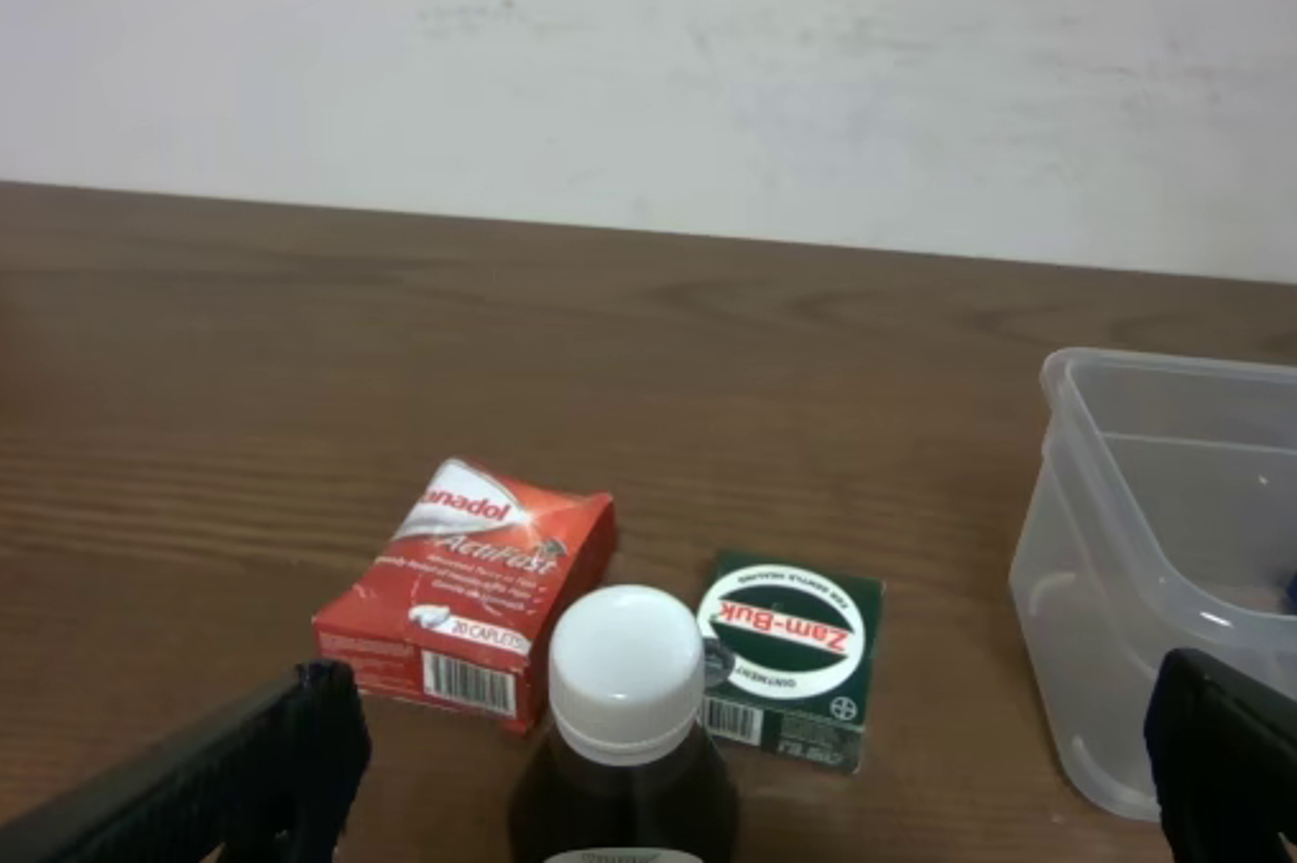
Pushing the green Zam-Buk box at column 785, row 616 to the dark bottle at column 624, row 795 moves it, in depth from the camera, closer
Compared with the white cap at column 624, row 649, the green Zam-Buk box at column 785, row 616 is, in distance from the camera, farther.
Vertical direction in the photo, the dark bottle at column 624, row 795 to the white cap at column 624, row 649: up.
